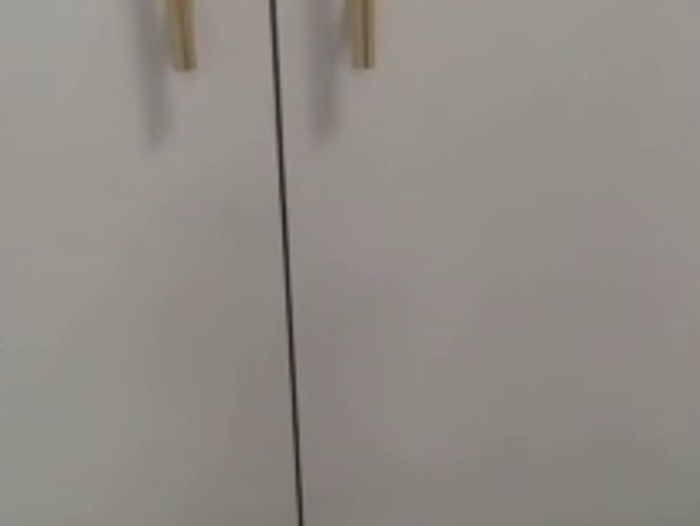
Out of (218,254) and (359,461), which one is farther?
(359,461)

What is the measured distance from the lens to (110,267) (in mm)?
565

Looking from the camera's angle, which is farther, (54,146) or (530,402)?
(530,402)

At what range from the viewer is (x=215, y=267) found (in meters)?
0.567

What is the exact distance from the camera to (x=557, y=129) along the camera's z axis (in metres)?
0.533

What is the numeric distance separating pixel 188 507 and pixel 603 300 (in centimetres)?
27.9

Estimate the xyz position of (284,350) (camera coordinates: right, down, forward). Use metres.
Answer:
(-0.037, 0.049, 0.596)

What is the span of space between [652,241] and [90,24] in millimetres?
302

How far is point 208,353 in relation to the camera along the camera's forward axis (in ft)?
1.955

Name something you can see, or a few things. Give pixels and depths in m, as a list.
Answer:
- cabinet doors (303, 221): 0.555 m

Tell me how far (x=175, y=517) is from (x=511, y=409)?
0.716ft

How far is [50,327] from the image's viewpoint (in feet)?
1.915

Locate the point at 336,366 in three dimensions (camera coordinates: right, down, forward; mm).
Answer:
(-8, 58, 603)

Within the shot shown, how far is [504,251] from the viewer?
0.568 m

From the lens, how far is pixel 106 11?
0.494 m

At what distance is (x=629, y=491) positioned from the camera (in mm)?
659

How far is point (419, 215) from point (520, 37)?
102 mm
